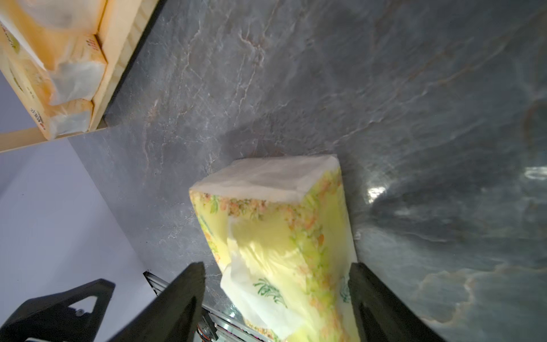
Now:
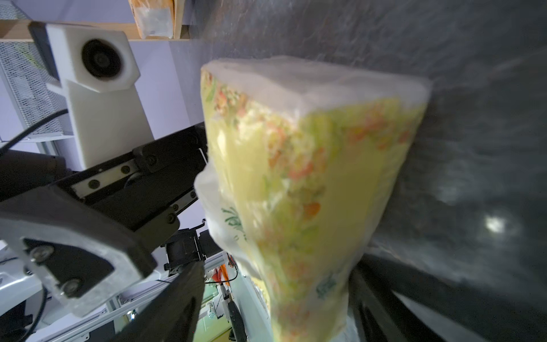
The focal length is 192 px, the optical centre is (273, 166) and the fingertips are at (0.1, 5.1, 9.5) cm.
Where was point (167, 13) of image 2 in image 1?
[86, 114]
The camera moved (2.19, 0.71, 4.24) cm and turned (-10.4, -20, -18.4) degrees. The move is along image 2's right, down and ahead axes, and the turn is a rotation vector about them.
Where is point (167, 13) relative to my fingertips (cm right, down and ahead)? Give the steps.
Match in image 1: (86, 114)
Lens distortion: small, but non-square pixels can throw off triangulation
Depth by eye ≈ 21.2 cm
Right of the camera ≈ -11.8 cm
Down from the camera ≈ -15.8 cm
Offset = (right, down, depth) - fingertips = (-11.8, -15.8, 21.2) - (0.1, 5.1, 9.5) = (-11.9, -20.9, 11.7) cm
Would the fingertips close on that exact spot? no
